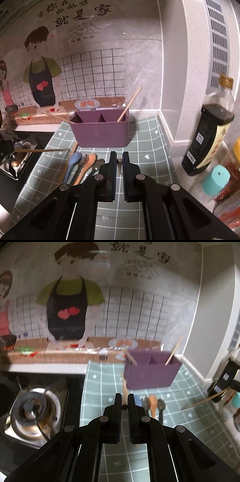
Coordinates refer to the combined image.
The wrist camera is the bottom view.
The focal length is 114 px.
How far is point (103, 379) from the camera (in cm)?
39.5
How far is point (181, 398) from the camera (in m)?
0.364
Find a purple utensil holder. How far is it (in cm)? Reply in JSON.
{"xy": [151, 375], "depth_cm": 34.8}
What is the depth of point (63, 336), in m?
0.391
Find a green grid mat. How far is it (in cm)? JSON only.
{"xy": [101, 389], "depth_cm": 35.5}
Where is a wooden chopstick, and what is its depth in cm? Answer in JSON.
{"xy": [123, 385], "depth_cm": 37.8}
